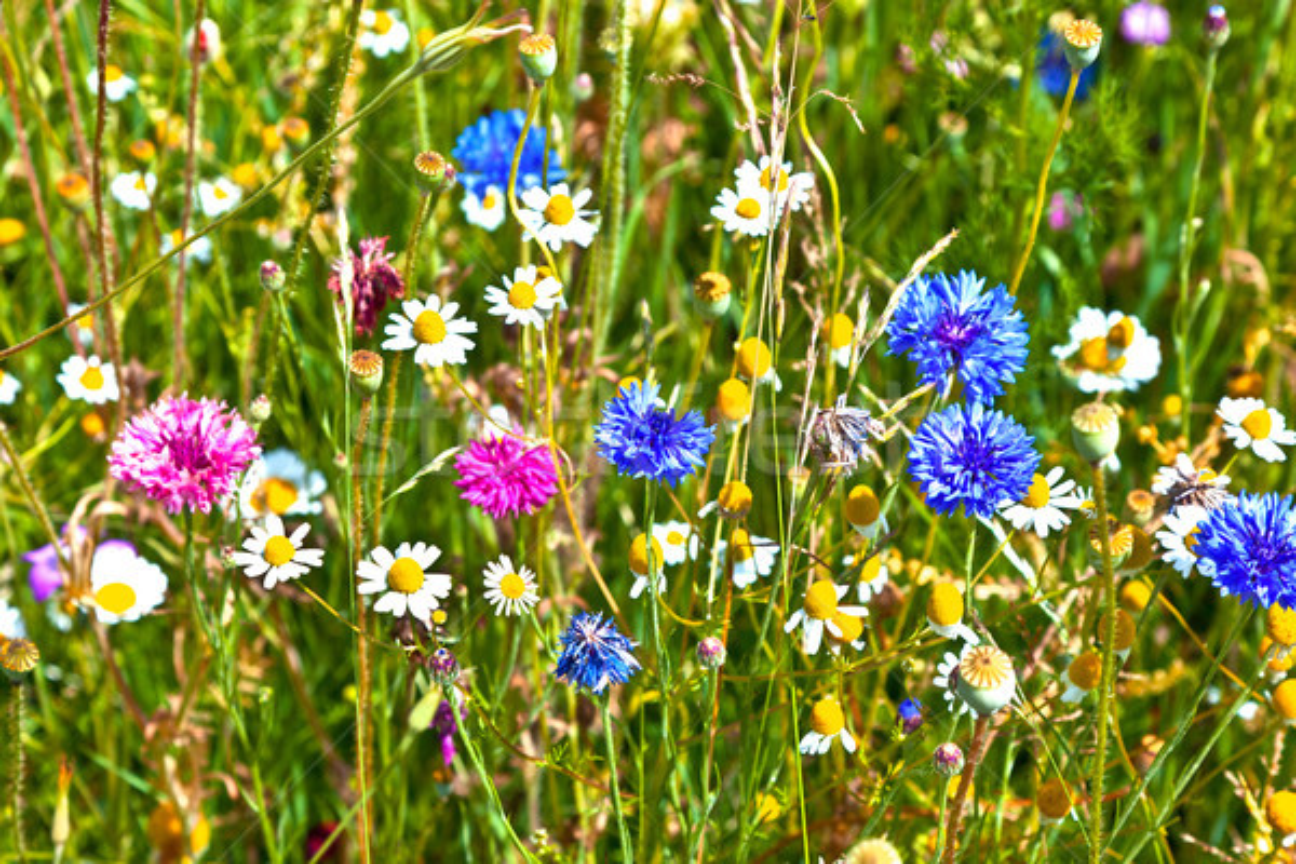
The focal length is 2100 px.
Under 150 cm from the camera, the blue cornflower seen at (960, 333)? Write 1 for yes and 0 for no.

1

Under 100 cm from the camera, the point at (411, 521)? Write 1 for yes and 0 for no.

1

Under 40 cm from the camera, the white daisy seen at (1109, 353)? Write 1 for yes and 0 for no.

0

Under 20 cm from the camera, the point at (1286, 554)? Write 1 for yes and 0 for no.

0

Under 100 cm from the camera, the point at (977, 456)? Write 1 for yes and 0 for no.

1

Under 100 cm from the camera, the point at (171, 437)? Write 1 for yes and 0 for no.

1

